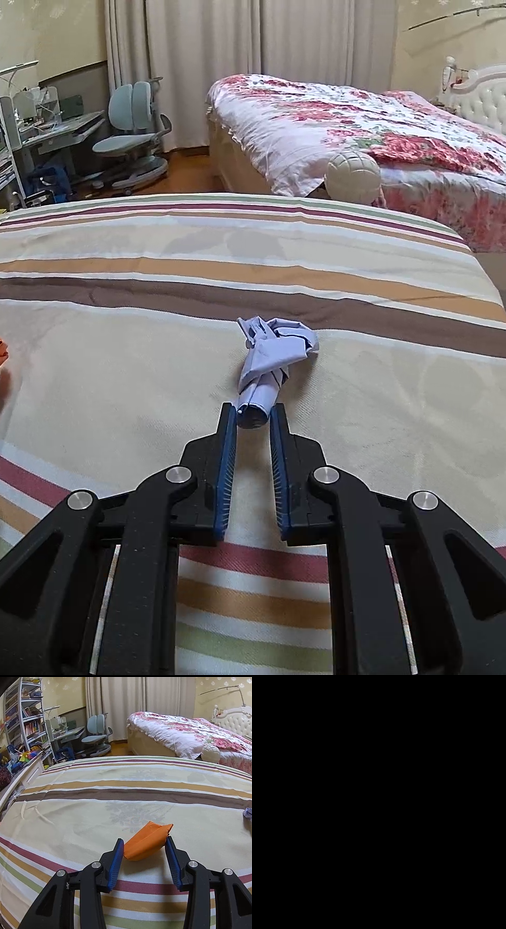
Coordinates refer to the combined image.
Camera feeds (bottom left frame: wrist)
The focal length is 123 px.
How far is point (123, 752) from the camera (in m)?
1.99
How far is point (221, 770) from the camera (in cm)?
28.3
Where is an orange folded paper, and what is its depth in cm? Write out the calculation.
Location: (142, 846)
Opposite edges: (127, 859), (166, 824)
Span in the image = sqrt((166 - 127)**2 + (859 - 824)**2) = 52 px
Physical span ~ 5.2 cm
Distance from the camera = focal length * physical span / span in the image = 123 * 5.2 / 52 = 12.3 cm
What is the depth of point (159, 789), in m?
0.21
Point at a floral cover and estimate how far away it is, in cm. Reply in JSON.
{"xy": [202, 734], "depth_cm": 59.1}
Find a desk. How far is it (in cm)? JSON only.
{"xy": [68, 734], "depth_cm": 128.4}
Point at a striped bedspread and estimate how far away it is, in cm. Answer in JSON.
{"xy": [142, 788], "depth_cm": 21.6}
